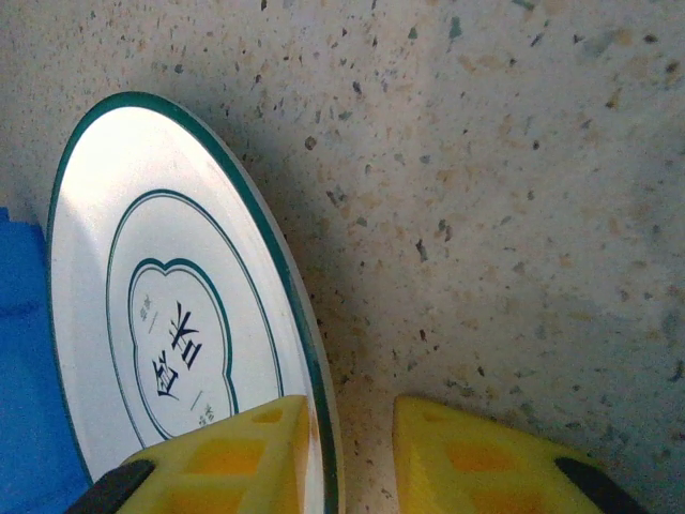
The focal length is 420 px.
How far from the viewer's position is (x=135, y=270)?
6.30 inches

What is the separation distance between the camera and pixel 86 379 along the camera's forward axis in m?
0.193

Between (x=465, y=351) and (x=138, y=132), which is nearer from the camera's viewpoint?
(x=465, y=351)

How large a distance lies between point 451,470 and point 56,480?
0.710 feet

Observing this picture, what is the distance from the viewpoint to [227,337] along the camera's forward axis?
125 millimetres

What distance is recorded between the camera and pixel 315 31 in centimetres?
9.8

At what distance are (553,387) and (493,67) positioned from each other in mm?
57

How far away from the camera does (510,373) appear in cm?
7.7

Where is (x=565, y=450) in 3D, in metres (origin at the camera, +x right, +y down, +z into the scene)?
(0.035, 0.030, 0.065)

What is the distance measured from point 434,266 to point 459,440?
0.107 feet

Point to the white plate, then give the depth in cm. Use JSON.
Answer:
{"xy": [162, 311], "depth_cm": 15.0}

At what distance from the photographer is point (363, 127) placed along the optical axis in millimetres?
92

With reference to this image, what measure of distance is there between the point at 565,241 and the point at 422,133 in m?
0.034

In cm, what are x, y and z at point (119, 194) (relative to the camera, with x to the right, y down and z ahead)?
(-8.3, -2.5, 15.4)

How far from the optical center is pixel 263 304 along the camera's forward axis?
109mm

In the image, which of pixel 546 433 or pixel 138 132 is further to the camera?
pixel 138 132

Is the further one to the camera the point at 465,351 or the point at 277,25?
the point at 277,25

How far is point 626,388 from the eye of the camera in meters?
0.065
